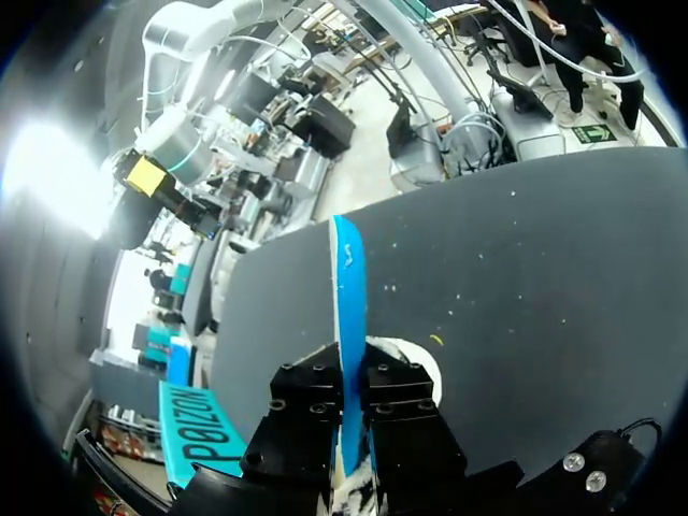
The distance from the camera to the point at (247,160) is 70 inches.
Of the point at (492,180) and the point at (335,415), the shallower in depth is the point at (335,415).
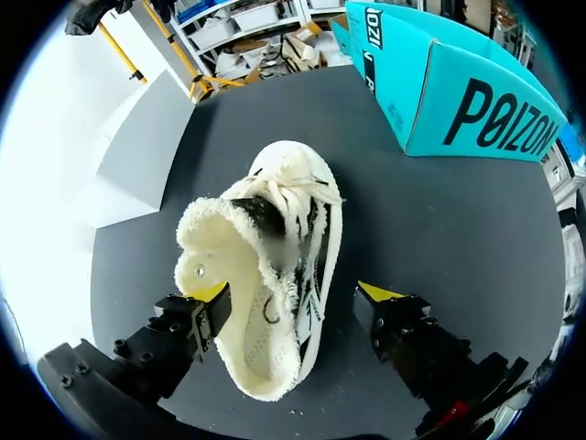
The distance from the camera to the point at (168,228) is 10 inches.
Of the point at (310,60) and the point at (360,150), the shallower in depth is the point at (360,150).
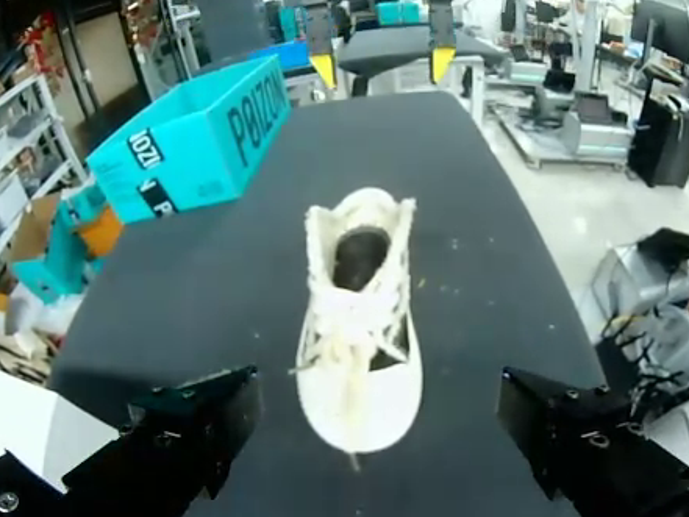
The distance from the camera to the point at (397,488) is 8 inches.
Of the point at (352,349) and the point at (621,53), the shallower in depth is the point at (352,349).
